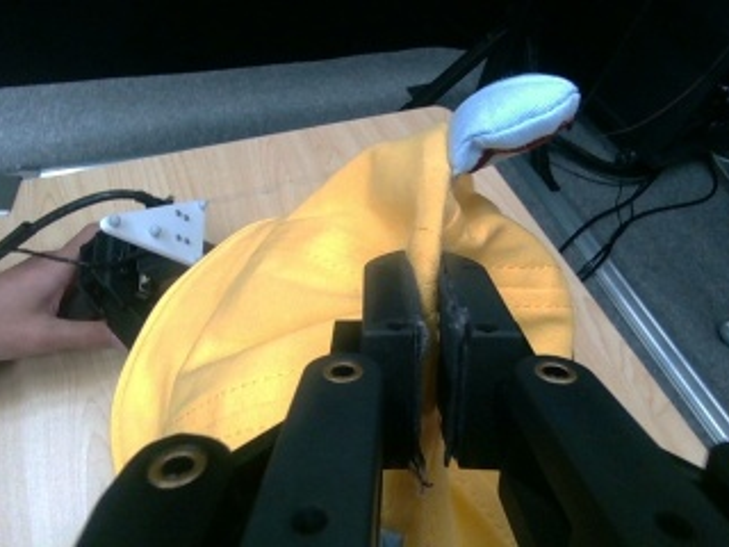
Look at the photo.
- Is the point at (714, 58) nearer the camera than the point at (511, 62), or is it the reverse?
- The point at (714, 58).
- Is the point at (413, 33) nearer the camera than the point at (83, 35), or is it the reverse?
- The point at (83, 35).
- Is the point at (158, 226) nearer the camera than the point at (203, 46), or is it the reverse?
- The point at (158, 226).
